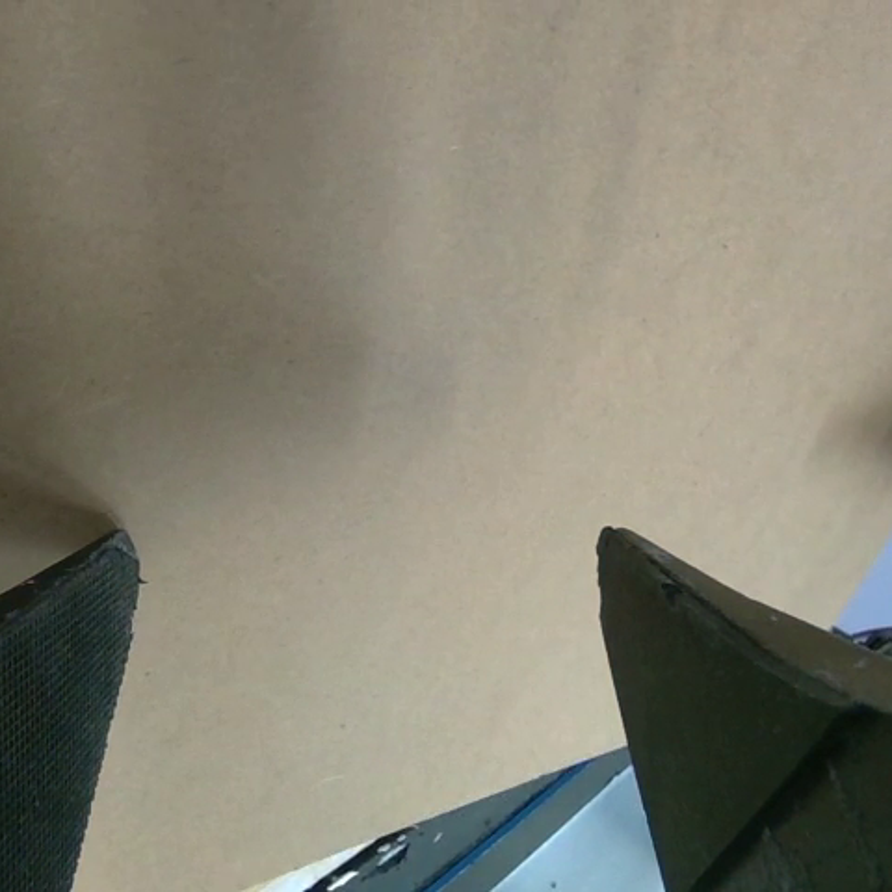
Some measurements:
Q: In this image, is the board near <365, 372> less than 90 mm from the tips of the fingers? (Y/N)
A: Y
